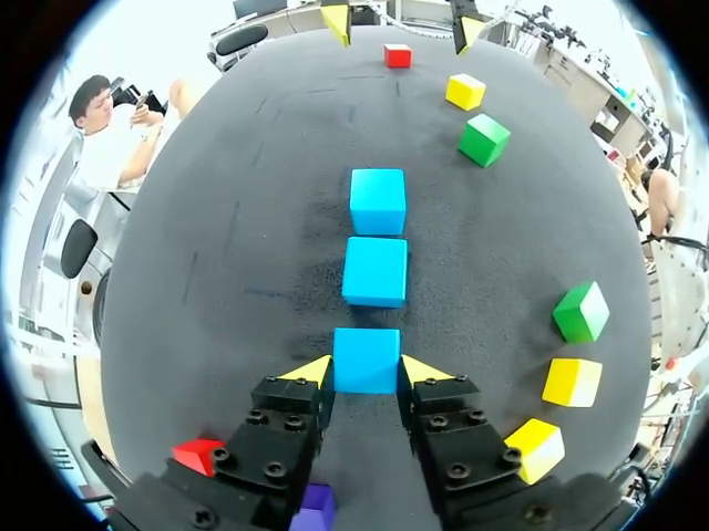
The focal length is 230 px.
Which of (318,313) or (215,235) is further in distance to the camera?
(215,235)

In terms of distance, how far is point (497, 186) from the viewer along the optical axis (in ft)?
0.515

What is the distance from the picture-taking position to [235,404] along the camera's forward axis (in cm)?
11.8

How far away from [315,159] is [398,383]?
0.557 ft

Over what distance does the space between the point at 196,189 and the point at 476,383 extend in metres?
0.281

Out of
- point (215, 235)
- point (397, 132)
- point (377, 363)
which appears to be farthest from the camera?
point (397, 132)

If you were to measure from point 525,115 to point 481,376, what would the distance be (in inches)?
11.70

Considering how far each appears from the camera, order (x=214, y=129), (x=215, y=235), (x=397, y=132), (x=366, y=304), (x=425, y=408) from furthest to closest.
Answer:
(x=214, y=129), (x=397, y=132), (x=215, y=235), (x=366, y=304), (x=425, y=408)

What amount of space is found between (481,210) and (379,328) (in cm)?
10.9

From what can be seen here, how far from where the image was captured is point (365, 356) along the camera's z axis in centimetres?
9.7

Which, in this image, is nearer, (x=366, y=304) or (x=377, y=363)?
(x=377, y=363)

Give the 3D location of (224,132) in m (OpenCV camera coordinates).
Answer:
(-0.165, -0.163, 0.201)

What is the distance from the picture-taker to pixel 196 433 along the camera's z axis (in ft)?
0.358

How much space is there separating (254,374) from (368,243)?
0.351ft

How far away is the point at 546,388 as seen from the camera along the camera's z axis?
0.107m

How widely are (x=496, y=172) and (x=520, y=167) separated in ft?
0.105

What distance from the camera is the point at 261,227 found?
0.156 metres

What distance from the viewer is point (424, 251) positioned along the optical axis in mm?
143

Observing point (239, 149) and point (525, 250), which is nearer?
point (525, 250)

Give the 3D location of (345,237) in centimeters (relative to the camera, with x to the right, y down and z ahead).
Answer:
(-1.3, -2.2, 14.9)

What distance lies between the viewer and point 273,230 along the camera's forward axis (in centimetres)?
15.4

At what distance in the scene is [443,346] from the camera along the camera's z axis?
12.5 cm

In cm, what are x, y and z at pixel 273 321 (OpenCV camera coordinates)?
(-5.7, 3.2, 13.5)
